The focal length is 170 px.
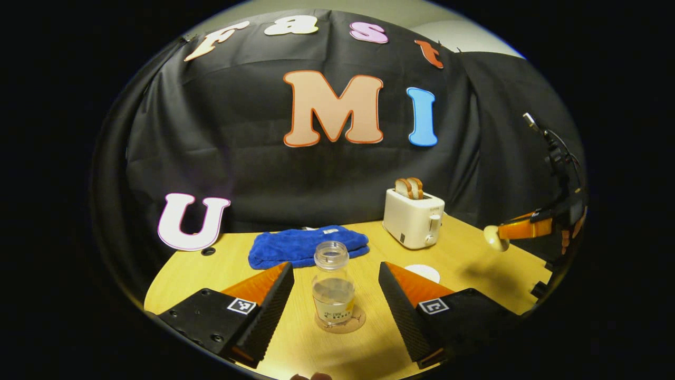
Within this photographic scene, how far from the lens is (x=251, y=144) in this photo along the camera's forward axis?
17.84 inches

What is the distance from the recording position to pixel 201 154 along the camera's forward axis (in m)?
0.40

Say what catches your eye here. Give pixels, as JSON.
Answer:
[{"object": "round cork coaster", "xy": [345, 326]}, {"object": "lid", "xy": [492, 238]}, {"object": "cup", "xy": [423, 273]}, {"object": "clear water bottle", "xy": [333, 285]}]

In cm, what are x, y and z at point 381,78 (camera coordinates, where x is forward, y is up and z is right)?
(47.2, 47.3, 16.1)

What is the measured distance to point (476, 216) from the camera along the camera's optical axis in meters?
0.62

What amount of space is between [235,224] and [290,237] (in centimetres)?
25.3

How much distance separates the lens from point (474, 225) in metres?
0.63

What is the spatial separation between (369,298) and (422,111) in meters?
0.73

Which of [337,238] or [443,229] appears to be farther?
[443,229]

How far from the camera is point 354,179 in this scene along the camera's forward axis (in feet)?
1.86

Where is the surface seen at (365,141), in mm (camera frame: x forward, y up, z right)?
(524, 188, 93)

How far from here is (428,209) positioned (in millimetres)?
391

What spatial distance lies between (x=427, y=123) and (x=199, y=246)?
97.1 centimetres

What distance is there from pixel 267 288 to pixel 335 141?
0.48 metres

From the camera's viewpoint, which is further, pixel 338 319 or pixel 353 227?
pixel 353 227

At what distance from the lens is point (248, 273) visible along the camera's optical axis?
321mm

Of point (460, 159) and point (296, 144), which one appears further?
point (460, 159)

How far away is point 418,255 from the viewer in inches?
15.70
